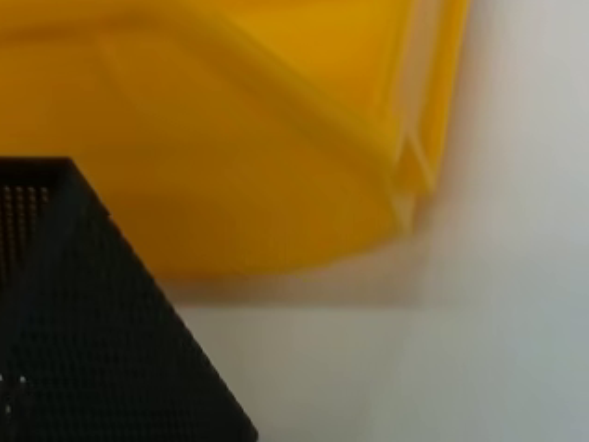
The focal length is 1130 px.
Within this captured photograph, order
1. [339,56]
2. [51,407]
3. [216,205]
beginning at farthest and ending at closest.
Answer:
[339,56] → [216,205] → [51,407]

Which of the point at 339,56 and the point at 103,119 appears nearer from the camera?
the point at 103,119

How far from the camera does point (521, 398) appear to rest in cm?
28.0

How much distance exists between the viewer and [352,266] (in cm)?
32.4

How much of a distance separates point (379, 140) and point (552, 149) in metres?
0.08

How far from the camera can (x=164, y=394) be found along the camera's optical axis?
24.8 centimetres

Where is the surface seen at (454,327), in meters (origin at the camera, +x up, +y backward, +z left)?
(-0.028, -0.300, -0.042)

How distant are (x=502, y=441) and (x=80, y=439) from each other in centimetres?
10.7

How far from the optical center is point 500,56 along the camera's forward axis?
0.36 m

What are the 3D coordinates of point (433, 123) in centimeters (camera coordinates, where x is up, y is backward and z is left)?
(2.5, -30.2, -3.6)

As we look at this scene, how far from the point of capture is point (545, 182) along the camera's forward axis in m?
0.32

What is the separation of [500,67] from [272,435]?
0.14m

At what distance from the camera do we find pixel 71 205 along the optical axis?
213 mm

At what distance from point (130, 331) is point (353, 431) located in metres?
0.08

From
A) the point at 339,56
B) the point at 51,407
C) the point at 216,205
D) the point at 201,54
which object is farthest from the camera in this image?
the point at 339,56

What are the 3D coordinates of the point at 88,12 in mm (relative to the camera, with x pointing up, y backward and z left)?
(44, -242, 44)

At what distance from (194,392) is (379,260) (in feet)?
0.27

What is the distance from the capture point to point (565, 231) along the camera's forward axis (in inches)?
12.14

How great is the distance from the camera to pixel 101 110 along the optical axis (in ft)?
0.90

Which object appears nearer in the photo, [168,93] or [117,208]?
[168,93]

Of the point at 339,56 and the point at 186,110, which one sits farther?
the point at 339,56

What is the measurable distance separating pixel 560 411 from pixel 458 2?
0.12m

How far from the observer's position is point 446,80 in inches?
12.28
